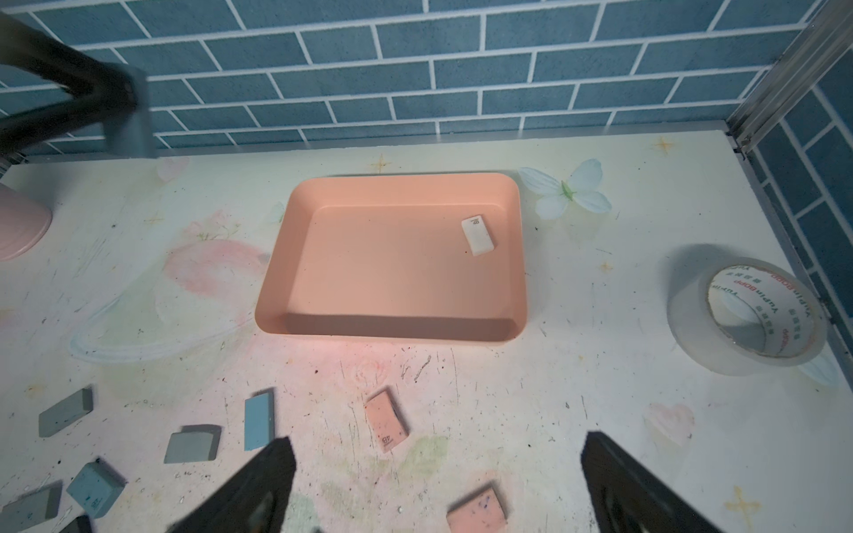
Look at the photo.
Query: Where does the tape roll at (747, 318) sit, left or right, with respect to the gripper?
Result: Going by the photo, right.
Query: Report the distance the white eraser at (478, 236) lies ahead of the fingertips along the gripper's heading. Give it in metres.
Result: About 0.285 m along the axis.
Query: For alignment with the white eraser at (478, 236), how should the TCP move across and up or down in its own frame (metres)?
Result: The gripper should go 0.057 m to the right and 0.036 m down.
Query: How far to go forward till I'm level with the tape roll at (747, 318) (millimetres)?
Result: Around 187 mm forward.
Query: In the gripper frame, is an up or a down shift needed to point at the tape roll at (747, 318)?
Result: In the gripper frame, the vertical direction toward the tape roll at (747, 318) is down.
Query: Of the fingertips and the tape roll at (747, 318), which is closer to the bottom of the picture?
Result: The fingertips are closer to the bottom edge than the tape roll at (747, 318).
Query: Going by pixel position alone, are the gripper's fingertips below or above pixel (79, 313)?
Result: The gripper's fingertips appear below pixel (79, 313) in the camera image.
